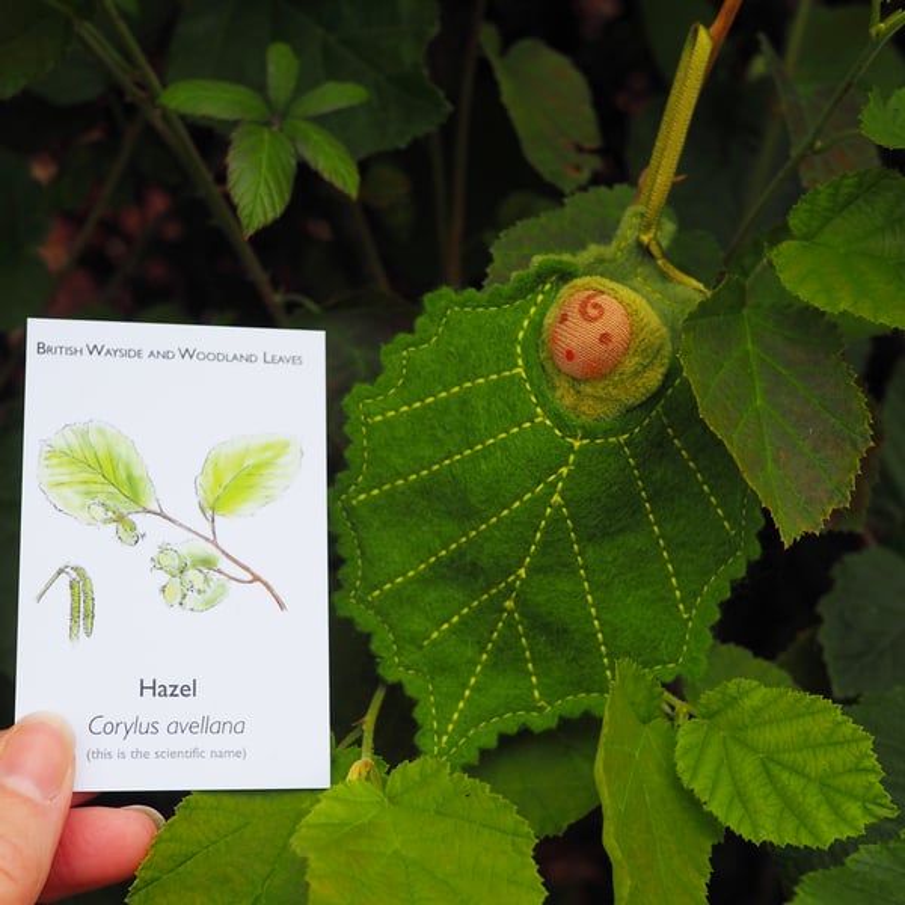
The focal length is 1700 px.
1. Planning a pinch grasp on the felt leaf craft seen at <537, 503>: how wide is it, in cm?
8.4 centimeters.
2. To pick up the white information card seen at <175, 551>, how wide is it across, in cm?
6.1 centimeters.
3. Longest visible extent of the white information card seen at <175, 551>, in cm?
9.2 centimeters.
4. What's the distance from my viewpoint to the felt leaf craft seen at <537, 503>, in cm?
33.8 centimeters.
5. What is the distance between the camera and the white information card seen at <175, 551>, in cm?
33.8 centimeters.
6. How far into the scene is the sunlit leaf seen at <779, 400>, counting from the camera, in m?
0.330 meters.
